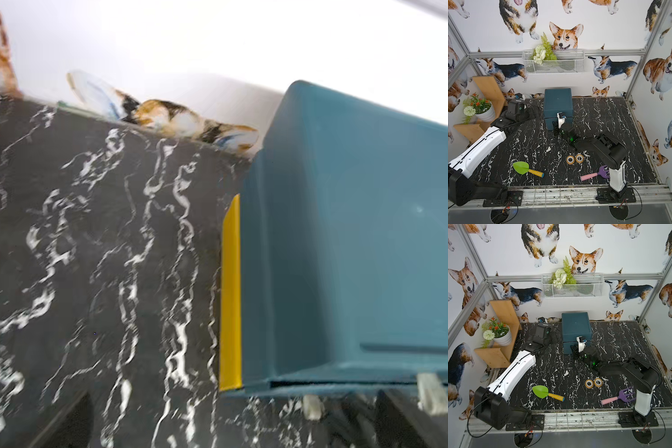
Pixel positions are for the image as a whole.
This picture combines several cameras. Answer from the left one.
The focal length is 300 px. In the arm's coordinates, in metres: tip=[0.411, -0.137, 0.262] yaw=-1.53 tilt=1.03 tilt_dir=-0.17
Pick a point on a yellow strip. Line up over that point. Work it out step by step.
Yellow strip: at (230, 299)
Going straight down, the gripper lands at: (155, 417)
Gap right in the image ≈ 0.060 m
Gap up in the image ≈ 0.104 m
Image right, in the arm's axes = (cos(yaw), sin(yaw)) = (cos(-1.53), sin(-1.53)) = (0.041, -0.999)
Image up, in the arm's axes = (-sin(yaw), cos(yaw)) = (0.999, 0.041)
Move = gap right × image right + gap up × image up = 0.060 × (0.041, -0.999) + 0.104 × (0.999, 0.041) = (0.106, -0.056) m
New position = tip + move = (0.411, -0.137) + (0.106, -0.056) = (0.517, -0.193) m
Length of the move = √(0.106² + (-0.056)²) = 0.120 m
Lined up to begin with (within 0.02 m)? 0.120 ≥ 0.02, so no
